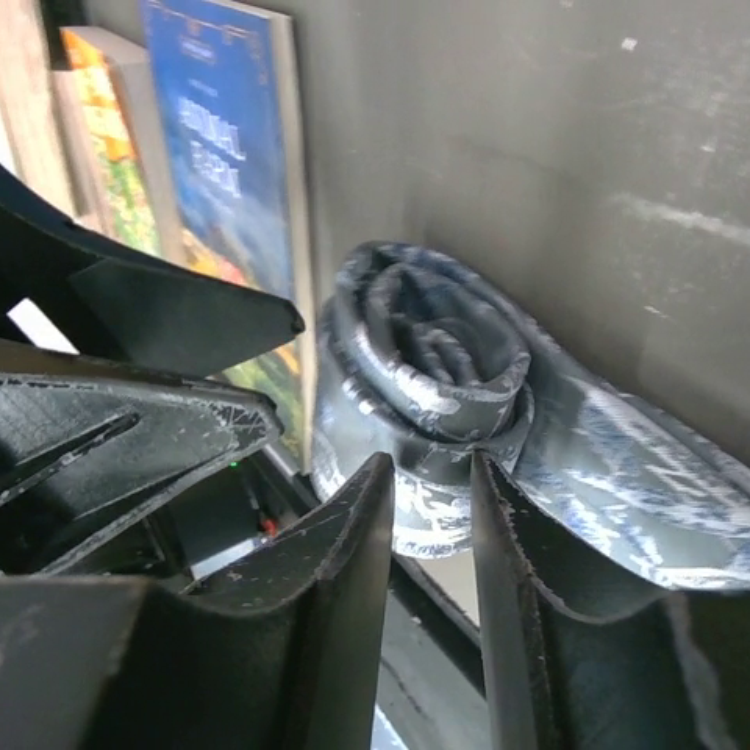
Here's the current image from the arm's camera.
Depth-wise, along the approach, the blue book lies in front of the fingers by 17.1 cm.
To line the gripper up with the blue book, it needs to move 8.4 cm to the left.
